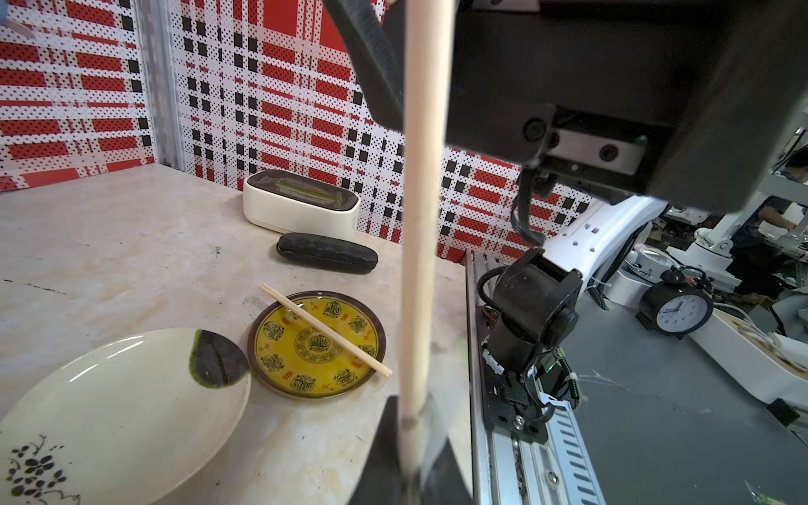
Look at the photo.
Q: Is the yellow plate @ 304,365 leftward or rightward of the gripper?
A: left
Q: Teleop check — nudging the hand 90 mm forward, would it still be short of the yellow plate @ 304,365? Reply YES or NO.
A: YES
